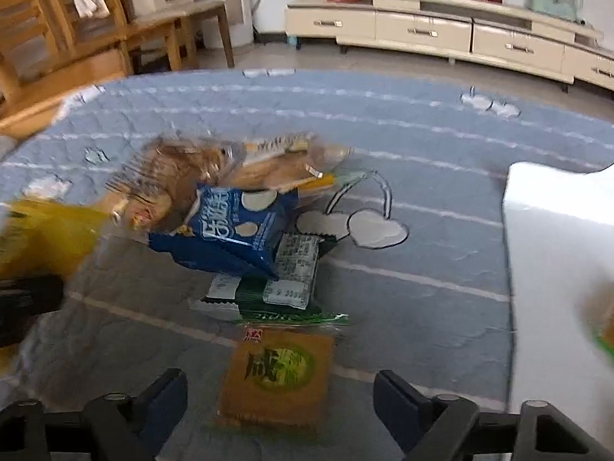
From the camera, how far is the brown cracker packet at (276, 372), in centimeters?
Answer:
About 15.9 cm.
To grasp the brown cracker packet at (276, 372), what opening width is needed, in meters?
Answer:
About 0.040 m.
